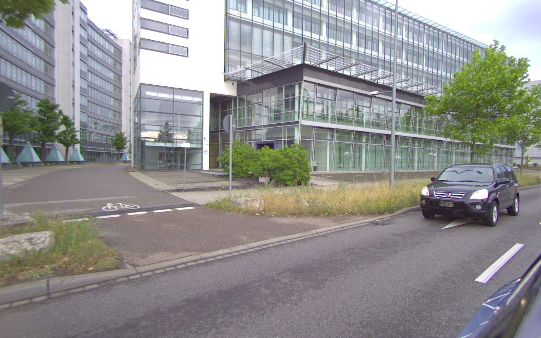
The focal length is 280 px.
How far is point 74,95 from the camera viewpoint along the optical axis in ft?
184

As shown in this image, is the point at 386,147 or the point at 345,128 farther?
the point at 386,147

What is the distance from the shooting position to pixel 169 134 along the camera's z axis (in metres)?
28.3

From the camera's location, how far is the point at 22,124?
30.7 metres

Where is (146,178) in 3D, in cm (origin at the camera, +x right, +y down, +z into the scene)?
(-776, 81, 1799)

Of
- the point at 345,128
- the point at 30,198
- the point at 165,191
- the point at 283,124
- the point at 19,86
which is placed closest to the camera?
the point at 30,198

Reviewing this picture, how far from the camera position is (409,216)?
871cm

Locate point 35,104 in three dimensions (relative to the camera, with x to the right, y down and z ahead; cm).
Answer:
(-3220, -814, 3892)

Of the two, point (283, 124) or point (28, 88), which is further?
point (28, 88)

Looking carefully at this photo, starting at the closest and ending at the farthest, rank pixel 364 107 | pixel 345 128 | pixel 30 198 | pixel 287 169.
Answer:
pixel 30 198 < pixel 287 169 < pixel 345 128 < pixel 364 107

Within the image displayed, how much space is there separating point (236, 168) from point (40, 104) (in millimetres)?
37685

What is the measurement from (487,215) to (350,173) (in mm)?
18022

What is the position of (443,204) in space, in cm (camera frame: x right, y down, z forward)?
(488, 103, 772)

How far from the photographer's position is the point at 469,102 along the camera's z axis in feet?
71.6

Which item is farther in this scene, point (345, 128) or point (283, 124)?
point (345, 128)

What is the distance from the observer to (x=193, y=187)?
44.6ft

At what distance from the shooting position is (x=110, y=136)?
3025 inches

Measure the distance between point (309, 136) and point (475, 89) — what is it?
13.3 metres

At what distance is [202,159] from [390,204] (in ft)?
69.2

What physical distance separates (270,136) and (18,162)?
2830cm

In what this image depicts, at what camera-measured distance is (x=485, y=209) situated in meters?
7.09

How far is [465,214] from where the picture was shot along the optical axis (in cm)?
761

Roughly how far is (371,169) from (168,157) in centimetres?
2153
